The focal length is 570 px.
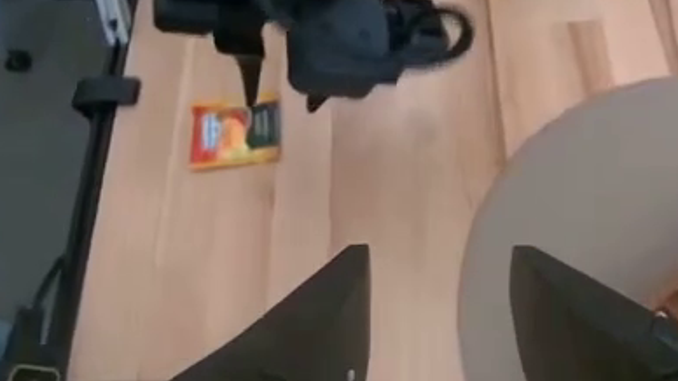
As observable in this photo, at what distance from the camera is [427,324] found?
394 millimetres

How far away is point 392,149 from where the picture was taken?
0.450 m

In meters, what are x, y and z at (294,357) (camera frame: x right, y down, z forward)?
(-0.005, 0.018, 0.064)

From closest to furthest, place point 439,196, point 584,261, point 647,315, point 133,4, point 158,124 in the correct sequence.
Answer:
point 647,315 → point 584,261 → point 439,196 → point 158,124 → point 133,4

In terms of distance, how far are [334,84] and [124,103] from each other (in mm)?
283

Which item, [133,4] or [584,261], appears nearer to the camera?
[584,261]

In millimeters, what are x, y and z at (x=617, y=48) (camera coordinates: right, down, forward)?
(230, -117, 444)

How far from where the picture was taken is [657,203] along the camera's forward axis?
0.391 meters

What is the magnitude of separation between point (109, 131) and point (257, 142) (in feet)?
0.452

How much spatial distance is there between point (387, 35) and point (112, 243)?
0.292 m

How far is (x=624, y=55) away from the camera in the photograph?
1.443 feet

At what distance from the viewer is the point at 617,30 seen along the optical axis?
1.477 feet

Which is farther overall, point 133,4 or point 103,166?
point 133,4

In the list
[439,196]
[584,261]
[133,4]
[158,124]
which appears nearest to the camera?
[584,261]

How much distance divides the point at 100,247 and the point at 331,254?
187 mm

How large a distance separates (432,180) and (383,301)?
0.099m

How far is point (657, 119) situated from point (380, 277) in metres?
0.245

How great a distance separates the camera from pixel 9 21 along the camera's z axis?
173.9cm

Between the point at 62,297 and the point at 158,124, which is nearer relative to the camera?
the point at 62,297

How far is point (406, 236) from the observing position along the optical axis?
1.380ft

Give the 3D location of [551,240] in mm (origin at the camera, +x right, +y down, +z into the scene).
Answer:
(153, 36, 397)

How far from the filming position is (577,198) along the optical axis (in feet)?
1.327

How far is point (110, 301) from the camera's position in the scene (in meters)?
0.448
